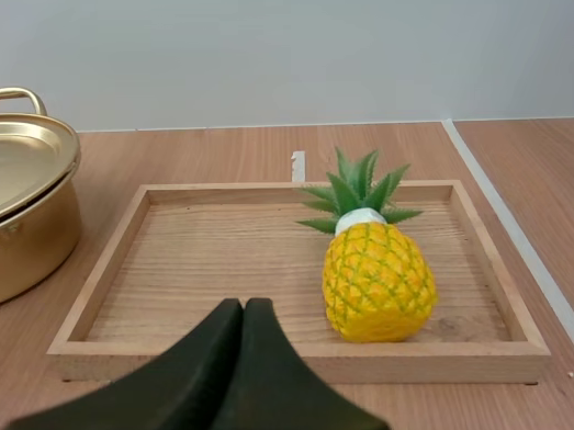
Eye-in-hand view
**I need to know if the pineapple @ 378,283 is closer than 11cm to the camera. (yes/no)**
no

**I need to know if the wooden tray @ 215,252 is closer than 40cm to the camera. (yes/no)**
yes

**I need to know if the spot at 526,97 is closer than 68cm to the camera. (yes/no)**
yes

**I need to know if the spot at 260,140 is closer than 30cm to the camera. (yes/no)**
no

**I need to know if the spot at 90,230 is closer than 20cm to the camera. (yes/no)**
no

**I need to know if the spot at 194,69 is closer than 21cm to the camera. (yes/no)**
no

